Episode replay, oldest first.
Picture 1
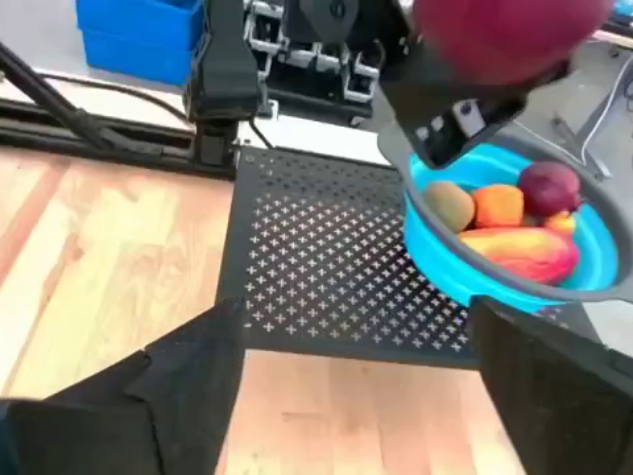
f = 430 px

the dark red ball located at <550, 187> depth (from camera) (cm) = 35
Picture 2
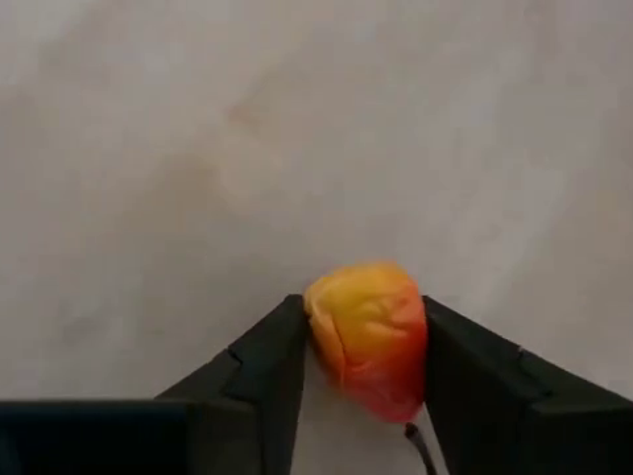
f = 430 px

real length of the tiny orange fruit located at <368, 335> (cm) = 4
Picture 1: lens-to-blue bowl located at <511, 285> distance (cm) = 28
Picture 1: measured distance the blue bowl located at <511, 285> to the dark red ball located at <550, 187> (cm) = 12
